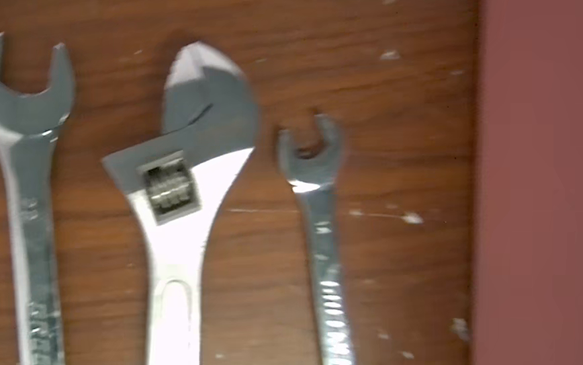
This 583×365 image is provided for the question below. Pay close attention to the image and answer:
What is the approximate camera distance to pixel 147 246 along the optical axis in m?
0.186

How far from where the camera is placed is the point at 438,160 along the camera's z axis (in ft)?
0.736

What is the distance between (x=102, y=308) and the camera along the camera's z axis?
0.613ft

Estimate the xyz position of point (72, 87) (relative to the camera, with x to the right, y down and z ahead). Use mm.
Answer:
(-89, -35, 167)

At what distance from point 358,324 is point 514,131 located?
3.81 inches

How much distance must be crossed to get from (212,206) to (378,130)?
8.0 centimetres

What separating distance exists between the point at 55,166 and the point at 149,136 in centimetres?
4.2

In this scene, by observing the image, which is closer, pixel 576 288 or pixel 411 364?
pixel 576 288

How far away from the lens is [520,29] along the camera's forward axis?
0.196 m

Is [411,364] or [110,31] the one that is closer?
[110,31]

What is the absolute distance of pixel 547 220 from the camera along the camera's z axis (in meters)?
0.189

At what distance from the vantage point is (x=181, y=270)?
0.189 metres

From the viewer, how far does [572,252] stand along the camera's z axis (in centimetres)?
17.9

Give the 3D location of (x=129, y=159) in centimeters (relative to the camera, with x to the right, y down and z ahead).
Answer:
(-6.5, -0.8, 17.4)

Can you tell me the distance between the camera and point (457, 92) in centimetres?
22.3

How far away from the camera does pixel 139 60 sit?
180mm

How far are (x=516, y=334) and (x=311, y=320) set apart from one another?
0.245 feet

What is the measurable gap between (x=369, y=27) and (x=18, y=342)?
0.650 feet

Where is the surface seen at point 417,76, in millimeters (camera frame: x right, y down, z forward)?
(52, -45, 217)

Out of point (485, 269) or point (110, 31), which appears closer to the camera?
point (110, 31)

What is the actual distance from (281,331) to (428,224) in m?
0.078
